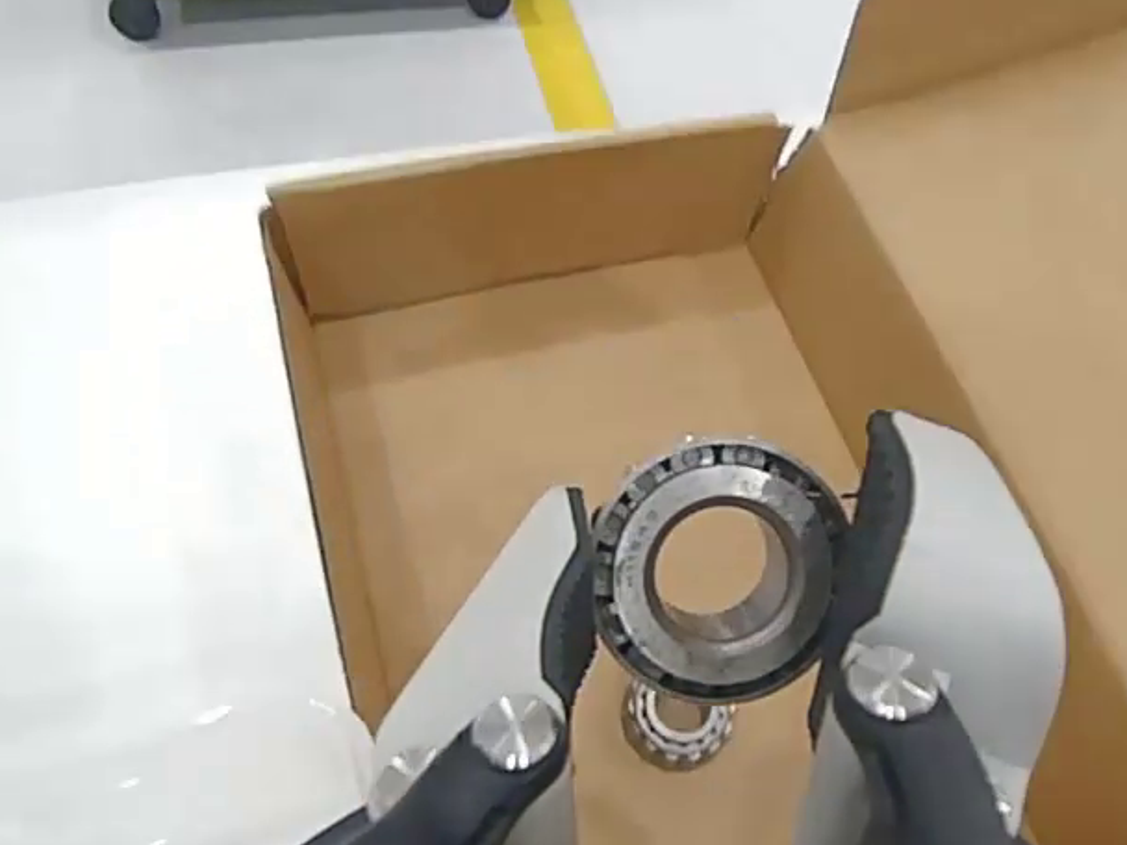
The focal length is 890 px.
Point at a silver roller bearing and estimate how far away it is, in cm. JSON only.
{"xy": [731, 653], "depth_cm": 12.5}
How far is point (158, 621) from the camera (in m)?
0.304
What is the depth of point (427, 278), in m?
0.364
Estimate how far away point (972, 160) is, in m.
0.345
